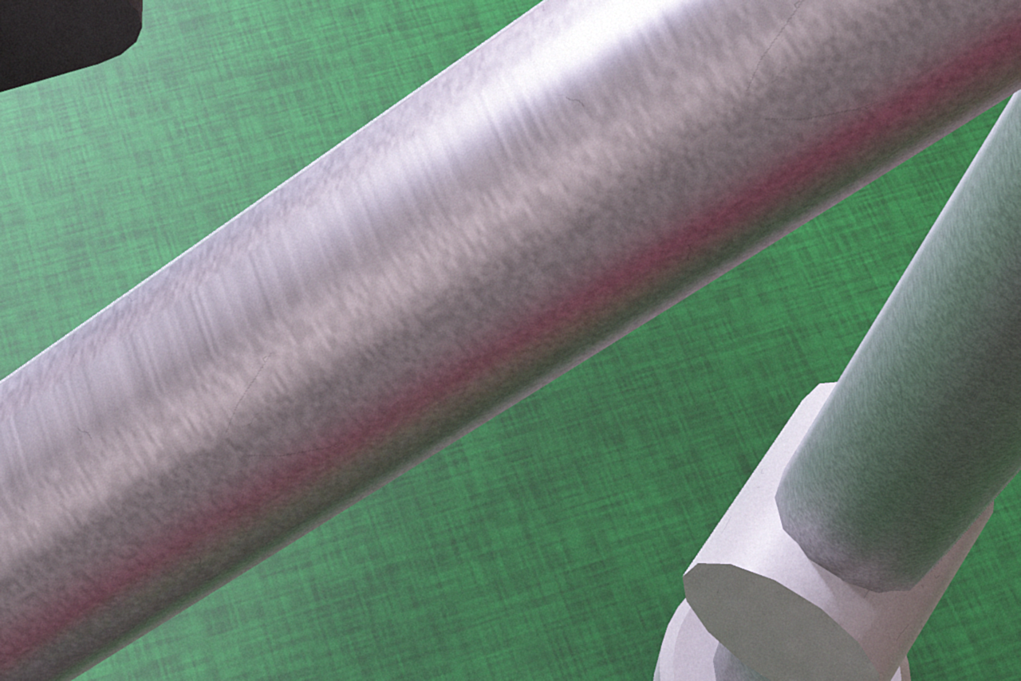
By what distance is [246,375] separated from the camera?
0.30 metres

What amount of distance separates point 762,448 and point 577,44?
1.552 ft

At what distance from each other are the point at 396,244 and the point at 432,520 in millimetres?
440

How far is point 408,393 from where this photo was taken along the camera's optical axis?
0.30 meters

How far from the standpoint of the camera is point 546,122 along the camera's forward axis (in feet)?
0.92

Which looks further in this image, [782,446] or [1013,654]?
[1013,654]

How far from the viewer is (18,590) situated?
31.7 cm

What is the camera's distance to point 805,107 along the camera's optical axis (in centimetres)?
27.1

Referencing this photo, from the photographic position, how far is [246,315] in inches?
11.73

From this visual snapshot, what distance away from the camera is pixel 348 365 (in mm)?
294

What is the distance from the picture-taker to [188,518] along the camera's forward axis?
0.31 meters

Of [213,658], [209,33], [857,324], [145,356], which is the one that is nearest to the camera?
[145,356]

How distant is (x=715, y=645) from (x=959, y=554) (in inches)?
4.71

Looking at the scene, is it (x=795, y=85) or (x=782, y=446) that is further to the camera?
(x=782, y=446)

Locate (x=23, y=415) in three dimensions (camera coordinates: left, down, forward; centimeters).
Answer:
(7.5, 1.2, 31.5)

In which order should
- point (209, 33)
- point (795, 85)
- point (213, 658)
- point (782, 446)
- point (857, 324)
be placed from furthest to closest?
point (209, 33) → point (857, 324) → point (213, 658) → point (782, 446) → point (795, 85)

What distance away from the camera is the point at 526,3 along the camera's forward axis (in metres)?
0.84

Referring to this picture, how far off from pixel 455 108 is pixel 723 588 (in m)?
0.29

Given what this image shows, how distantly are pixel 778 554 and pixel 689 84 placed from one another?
28.7 centimetres

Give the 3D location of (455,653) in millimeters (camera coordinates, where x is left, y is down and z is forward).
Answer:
(19, 106, 697)

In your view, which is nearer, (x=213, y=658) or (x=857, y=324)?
(x=213, y=658)

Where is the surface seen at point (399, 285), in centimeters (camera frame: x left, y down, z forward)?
(1.6, -0.8, 28.9)

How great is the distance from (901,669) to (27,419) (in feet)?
1.35
